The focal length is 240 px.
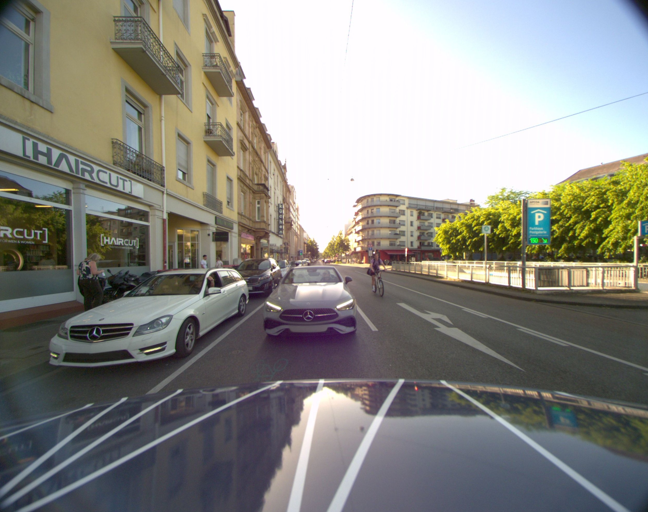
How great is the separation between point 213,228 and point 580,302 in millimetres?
17351

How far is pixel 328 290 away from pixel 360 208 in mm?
62745

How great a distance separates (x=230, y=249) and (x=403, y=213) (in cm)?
5553

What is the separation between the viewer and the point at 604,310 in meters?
7.32

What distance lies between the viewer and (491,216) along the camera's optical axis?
2650cm

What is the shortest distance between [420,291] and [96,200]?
13.2 m

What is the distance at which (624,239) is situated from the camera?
15376 millimetres

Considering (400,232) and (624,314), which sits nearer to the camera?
(624,314)

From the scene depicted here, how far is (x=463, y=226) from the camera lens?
3085 centimetres

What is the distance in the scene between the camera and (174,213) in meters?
10.9

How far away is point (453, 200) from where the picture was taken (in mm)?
77838

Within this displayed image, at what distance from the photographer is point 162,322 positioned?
3579mm

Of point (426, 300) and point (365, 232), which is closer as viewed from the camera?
point (426, 300)

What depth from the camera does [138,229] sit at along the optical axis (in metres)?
9.10

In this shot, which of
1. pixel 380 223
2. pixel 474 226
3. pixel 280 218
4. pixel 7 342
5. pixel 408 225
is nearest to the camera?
pixel 7 342

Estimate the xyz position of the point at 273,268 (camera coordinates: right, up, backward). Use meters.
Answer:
(-2.48, -0.61, -11.53)

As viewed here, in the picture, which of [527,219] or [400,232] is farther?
[400,232]

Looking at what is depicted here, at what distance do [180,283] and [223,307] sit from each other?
3.44 feet

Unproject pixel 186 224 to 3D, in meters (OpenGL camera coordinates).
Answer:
(-7.88, 1.78, -13.45)

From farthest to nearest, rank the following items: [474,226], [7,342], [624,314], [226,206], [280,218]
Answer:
[280,218] → [474,226] → [226,206] → [624,314] → [7,342]

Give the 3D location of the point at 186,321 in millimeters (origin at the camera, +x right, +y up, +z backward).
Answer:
(-2343, -1108, -3962)

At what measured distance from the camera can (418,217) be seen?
65795 millimetres

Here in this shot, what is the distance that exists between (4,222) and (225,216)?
31.0 feet
